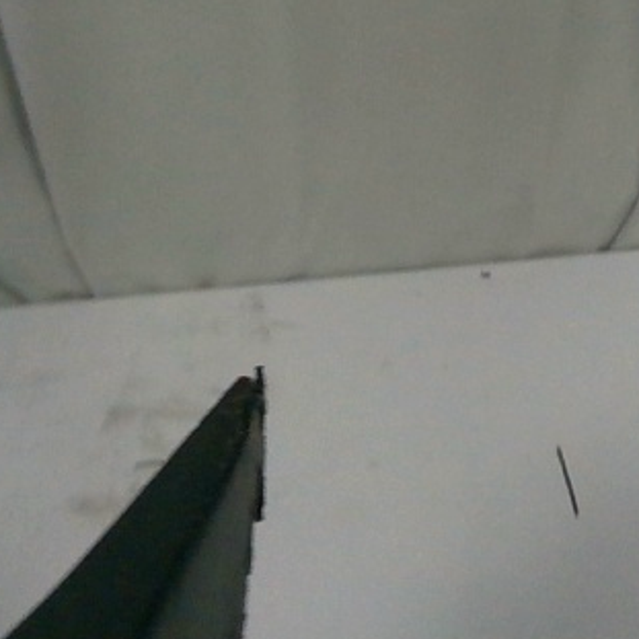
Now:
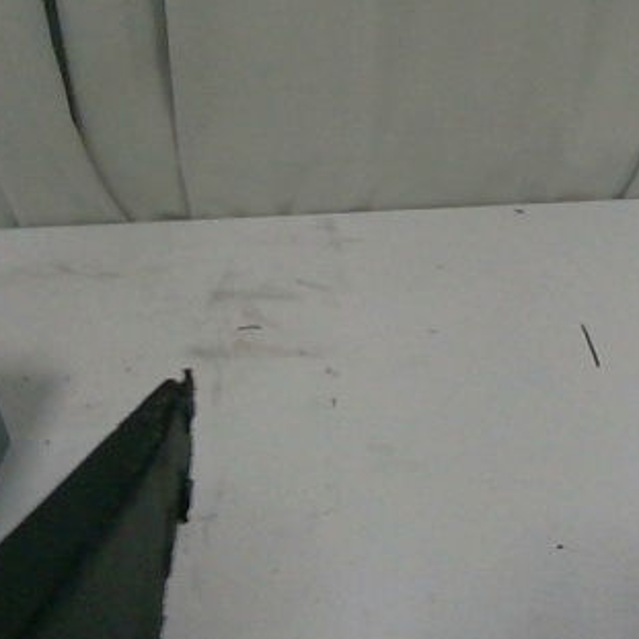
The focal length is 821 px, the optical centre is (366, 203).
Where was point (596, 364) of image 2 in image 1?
[572, 507]
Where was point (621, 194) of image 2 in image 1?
[607, 245]
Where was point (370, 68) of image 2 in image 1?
[287, 129]
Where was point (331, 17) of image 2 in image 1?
[230, 72]
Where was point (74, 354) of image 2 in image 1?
out of view
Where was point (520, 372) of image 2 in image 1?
[479, 524]
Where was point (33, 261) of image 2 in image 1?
out of view
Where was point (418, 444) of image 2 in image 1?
out of view
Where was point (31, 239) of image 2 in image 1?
out of view
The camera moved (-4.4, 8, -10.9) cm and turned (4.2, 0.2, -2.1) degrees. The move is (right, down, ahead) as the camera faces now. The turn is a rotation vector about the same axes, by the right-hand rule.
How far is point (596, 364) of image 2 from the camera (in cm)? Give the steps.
Match in image 1: (572, 507)
Lens distortion: small
Without the rotation = (572, 507) rotated by (-4.2, -0.2, 2.1) degrees = (563, 585)
Disparity in y = 585 − 364 = 221 px
Pixels from centre = 585 − 203 = 382 px
Depth = (focal length × move down − pixels from centre × move ahead) / disparity = (821 × 8 − 382 × (-10.9)) / 221 = (6568 − (-4163.8)) / 221 = 10731.8 / 221 = 48.6 cm
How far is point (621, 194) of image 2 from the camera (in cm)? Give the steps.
Match in image 1: (607, 245)
Lens distortion: small
Without the rotation = (607, 245) rotated by (-4.2, -0.2, 2.1) degrees = (603, 314)
Disparity in y = 314 − 194 = 120 px
Pixels from centre = 314 − 203 = 111 px
Depth = (focal length × move down − pixels from centre × move ahead) / disparity = (821 × 8 − 111 × (-10.9)) / 120 = (6568 − (-1209.9)) / 120 = 7777.9 / 120 = 64.8 cm
